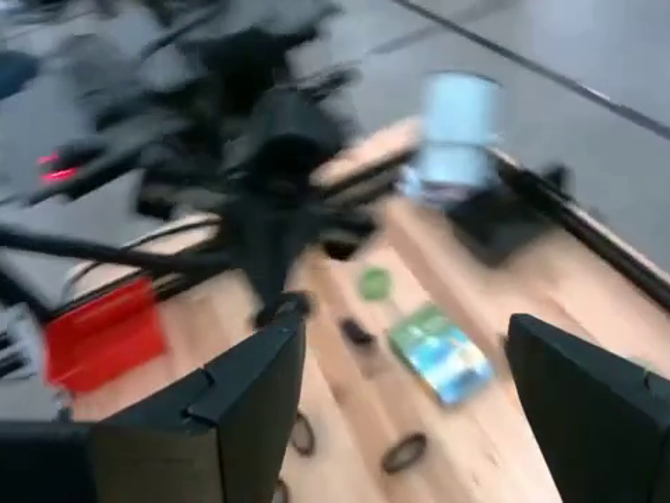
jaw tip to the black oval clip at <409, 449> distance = 43.1 centimeters
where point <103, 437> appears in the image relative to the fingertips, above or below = below
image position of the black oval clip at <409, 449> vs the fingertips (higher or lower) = lower
